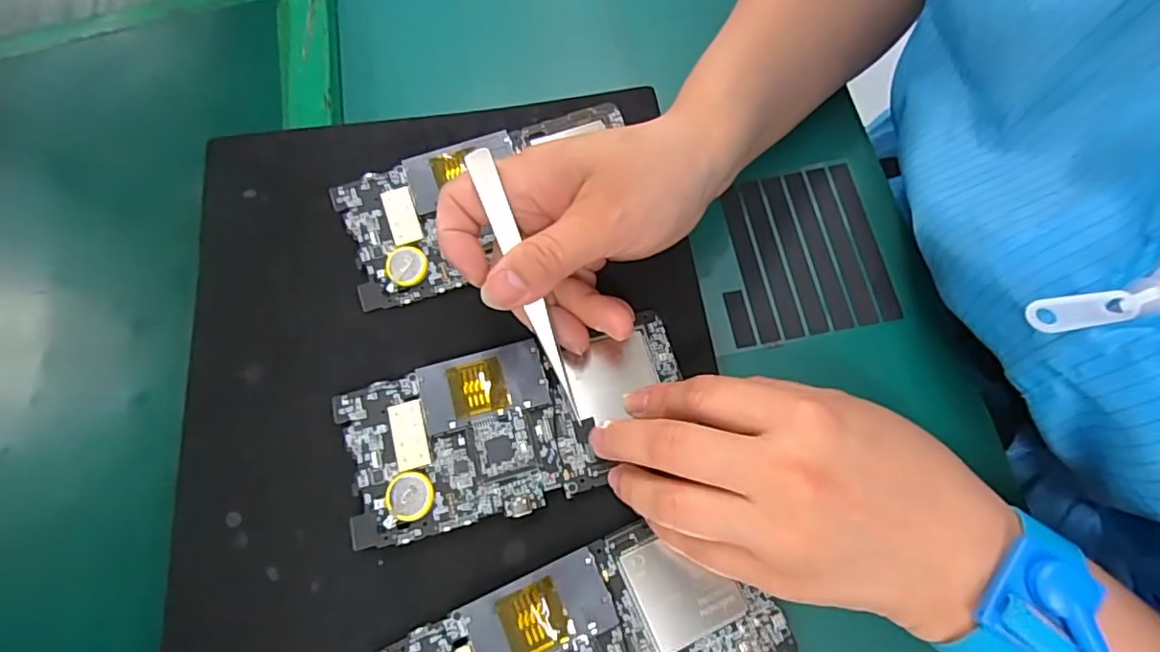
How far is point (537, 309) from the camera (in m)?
0.254
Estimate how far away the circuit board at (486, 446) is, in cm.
27.2
